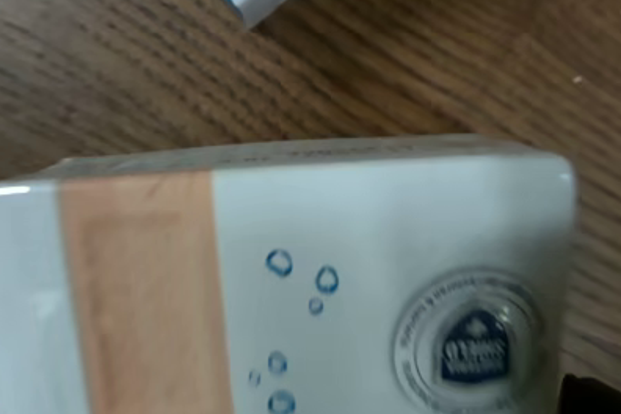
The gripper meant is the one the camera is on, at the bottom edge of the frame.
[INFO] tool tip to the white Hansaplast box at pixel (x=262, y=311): 37 mm.
